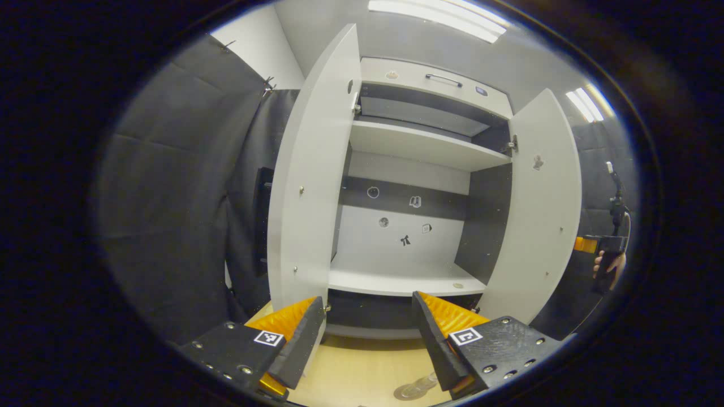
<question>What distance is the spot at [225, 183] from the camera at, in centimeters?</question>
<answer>about 76.6 centimeters</answer>
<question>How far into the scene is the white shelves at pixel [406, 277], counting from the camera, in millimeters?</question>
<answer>about 517 millimeters</answer>
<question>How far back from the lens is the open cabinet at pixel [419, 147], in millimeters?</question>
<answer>about 518 millimeters</answer>
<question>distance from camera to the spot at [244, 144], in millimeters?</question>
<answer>about 836 millimeters</answer>
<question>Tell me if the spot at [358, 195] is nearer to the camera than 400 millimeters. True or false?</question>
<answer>false</answer>
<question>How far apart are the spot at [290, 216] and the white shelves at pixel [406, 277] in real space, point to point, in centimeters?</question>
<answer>about 47.7 centimeters</answer>
